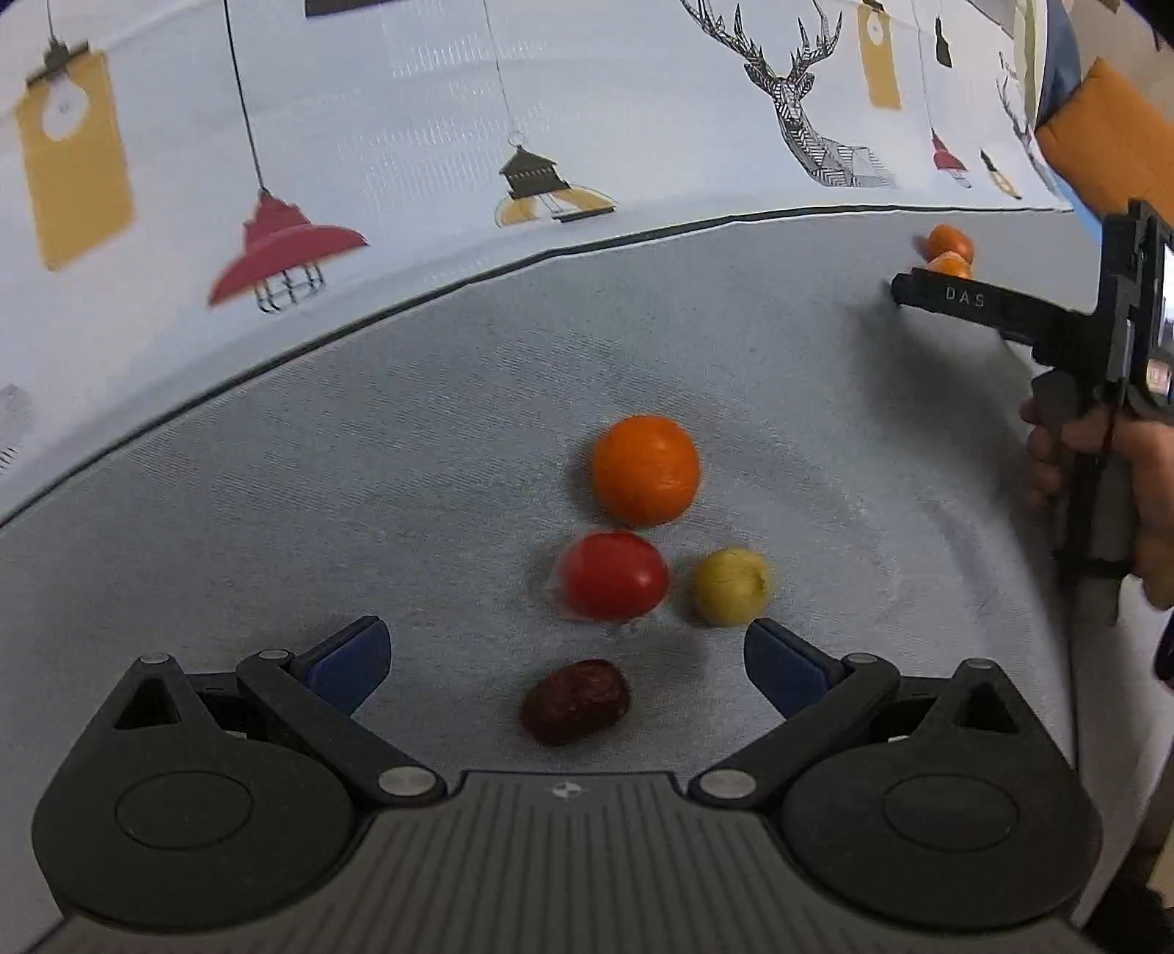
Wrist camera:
If I poke the grey cloth seen at (401, 475) on its right side, will it slide toward the centre of the photo?
[A] yes [B] no
[B]
Scanning this image left to right, as in English, would you reach the grey cloth seen at (401, 475) after or before the centre?
[A] after [B] before
[B]
